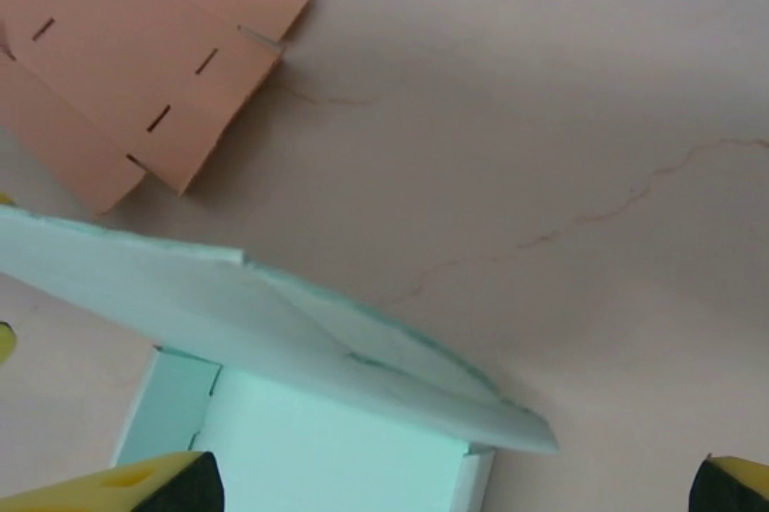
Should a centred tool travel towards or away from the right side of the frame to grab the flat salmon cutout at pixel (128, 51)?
Away from
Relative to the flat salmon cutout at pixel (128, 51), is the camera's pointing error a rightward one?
Yes
